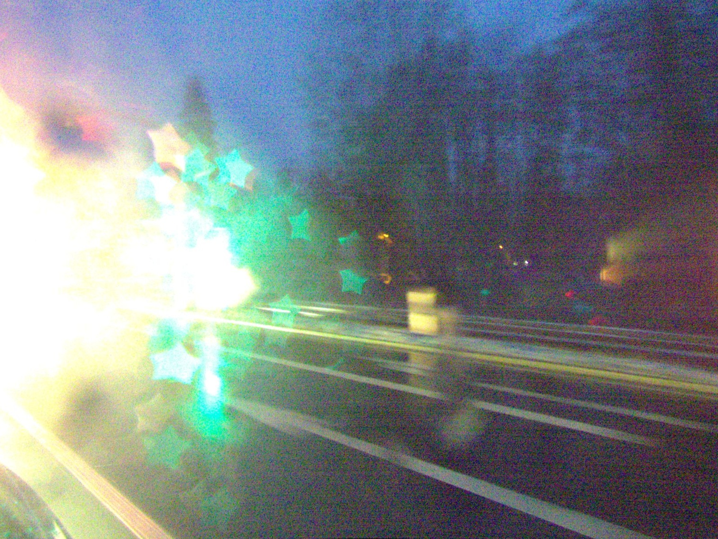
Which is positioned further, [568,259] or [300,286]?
[300,286]

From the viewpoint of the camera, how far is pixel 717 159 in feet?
60.5

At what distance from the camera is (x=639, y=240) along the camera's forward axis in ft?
142

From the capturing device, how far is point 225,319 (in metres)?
13.7

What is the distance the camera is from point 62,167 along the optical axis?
79.0 metres

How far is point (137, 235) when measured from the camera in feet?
193

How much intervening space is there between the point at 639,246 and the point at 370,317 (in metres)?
39.0

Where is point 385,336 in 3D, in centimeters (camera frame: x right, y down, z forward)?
(57, 137, 947)

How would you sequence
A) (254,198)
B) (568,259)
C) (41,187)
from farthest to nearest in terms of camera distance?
(41,187) > (254,198) > (568,259)

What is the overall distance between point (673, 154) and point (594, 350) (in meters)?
15.0

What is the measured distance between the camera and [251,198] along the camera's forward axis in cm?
7331

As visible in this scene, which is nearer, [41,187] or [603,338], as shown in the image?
[603,338]

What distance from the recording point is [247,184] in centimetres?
7324

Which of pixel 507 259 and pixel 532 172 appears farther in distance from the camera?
pixel 532 172

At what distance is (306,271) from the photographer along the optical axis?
32.1 meters

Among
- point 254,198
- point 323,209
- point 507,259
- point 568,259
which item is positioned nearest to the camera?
point 568,259

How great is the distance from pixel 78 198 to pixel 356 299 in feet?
234

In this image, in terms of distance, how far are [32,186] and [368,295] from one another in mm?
74960

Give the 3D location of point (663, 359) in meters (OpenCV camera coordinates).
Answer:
(5.73, 1.63, 8.22)

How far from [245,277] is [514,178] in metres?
36.4

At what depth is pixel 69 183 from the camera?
79.3 metres

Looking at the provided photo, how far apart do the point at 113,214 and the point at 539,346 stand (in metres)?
64.0

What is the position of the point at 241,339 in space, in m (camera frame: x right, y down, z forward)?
(-3.95, 2.30, 15.20)
